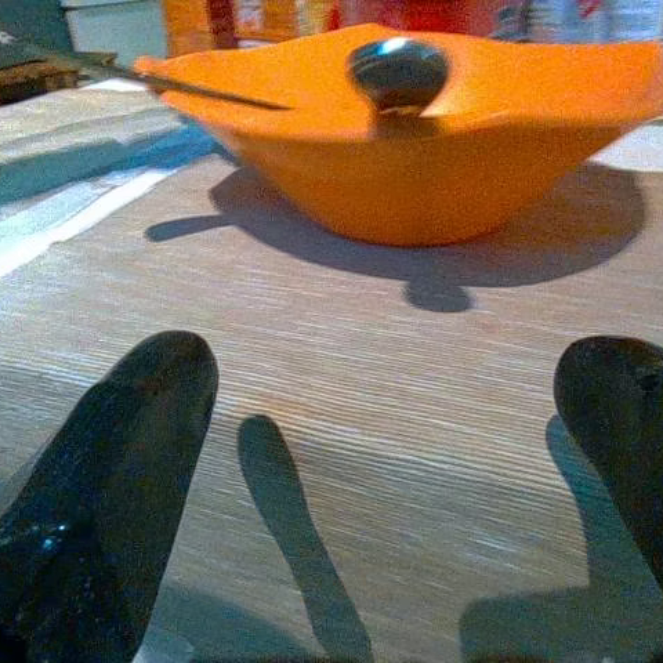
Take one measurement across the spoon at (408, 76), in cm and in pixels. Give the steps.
Real span ≈ 1.9 cm
Edges: (351, 76), (446, 76)
Span in pixels = 446 - 351 = 95 px
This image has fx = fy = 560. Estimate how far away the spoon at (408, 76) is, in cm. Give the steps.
Distance from the camera = focal length · real span / span in pixels = 560 · 1.9 / 95 = 11.2 cm
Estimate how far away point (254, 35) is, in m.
0.53
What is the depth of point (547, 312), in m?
0.17
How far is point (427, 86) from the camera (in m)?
0.11
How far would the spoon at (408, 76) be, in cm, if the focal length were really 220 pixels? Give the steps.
Distance from the camera = focal length · real span / span in pixels = 220 · 1.9 / 95 = 4.4 cm
